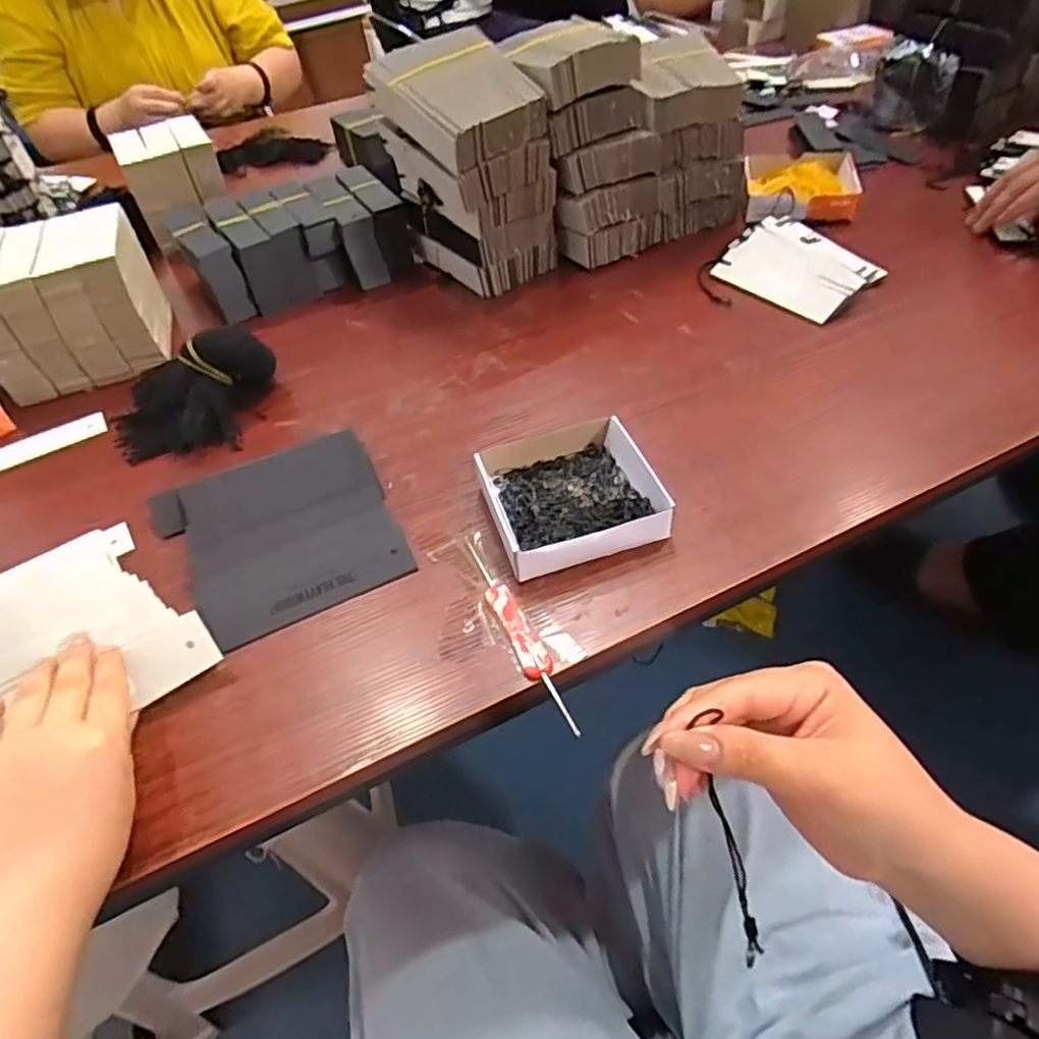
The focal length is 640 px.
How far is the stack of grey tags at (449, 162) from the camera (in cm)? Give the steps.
Opposite edges: (438, 36), (516, 288)
Actual span ≈ 24.7 cm
Span in pixels = sqrt((516 - 438)^2 + (288 - 36)^2) = 264 px
Depth = focal length * actual span / span in pixels = 640 * 24.7 / 264 = 59.9 cm
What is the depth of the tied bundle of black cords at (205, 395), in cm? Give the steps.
Opposite edges: (132, 391), (271, 391)
Actual span ≈ 11.3 cm
Span in pixels = 271 - 132 = 139 px
Depth = focal length * actual span / span in pixels = 640 * 11.3 / 139 = 52.0 cm
